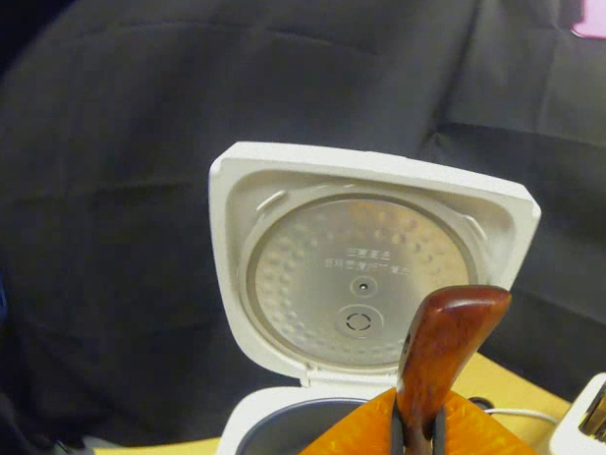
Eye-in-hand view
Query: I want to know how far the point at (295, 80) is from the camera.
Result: ~754 millimeters
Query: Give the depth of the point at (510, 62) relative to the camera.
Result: ~585 millimeters
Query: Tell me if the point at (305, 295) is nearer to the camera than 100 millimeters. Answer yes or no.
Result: no
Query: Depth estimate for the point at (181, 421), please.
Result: ~789 millimeters
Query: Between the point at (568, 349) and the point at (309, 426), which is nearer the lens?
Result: the point at (309, 426)
